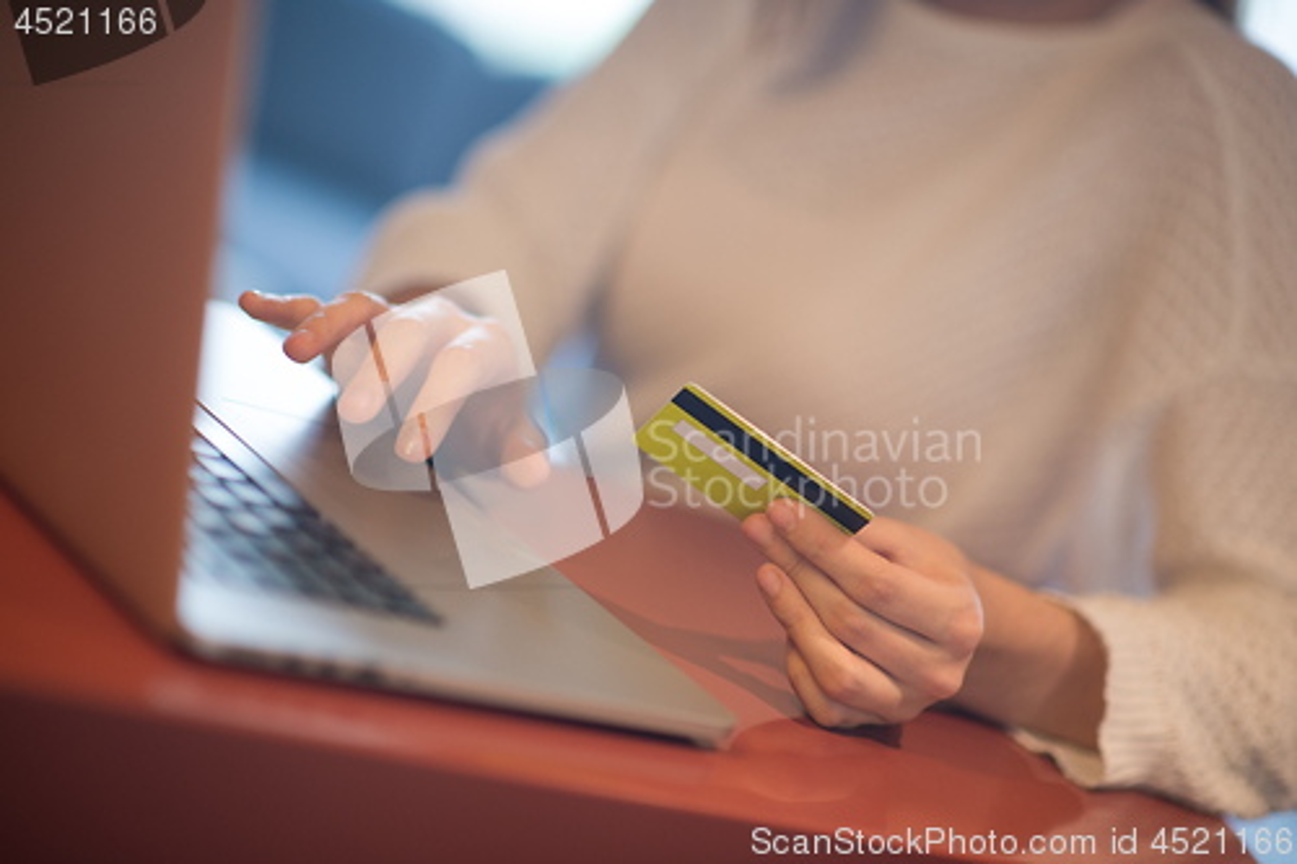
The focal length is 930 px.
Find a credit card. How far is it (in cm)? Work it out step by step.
Pixel: (740, 460)
Edge pixels: (652, 419), (867, 522)
Apparent span = √((867 − 652)² + (522 − 419)²) = 238 px
Physical span ≈ 8.2 cm
Distance from the camera = focal length × physical span ÷ apparent span = 930 × 8.2 ÷ 238 = 32.0 cm
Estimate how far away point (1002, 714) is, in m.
0.39
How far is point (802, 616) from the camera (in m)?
0.34
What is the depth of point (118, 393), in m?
0.27
